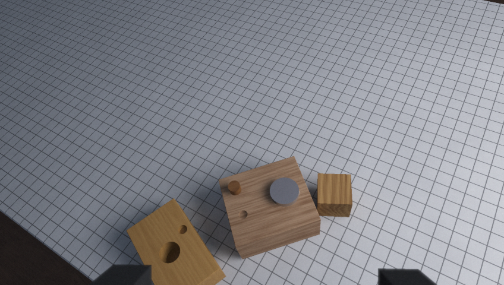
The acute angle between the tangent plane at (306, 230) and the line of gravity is 0 degrees.
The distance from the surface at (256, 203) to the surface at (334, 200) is 9 cm.
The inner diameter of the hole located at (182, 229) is 1 cm.
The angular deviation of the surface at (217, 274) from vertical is 1 degree.
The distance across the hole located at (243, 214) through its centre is 1 cm.
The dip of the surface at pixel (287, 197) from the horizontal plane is 0 degrees.
